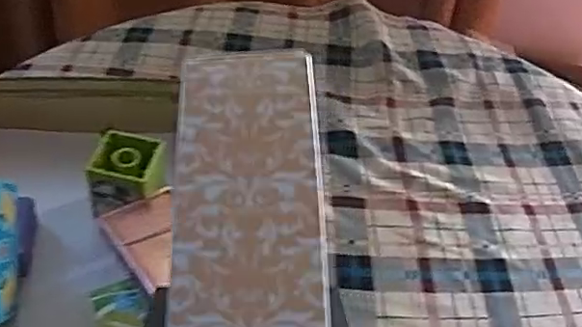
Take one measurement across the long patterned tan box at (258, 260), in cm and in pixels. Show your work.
Real size ≈ 2.4 cm
Edges: (171, 260), (326, 260)
Size in pixels = 326 - 171 = 155 px
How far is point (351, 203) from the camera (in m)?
0.346
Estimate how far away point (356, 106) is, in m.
0.419
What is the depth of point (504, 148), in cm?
39.3
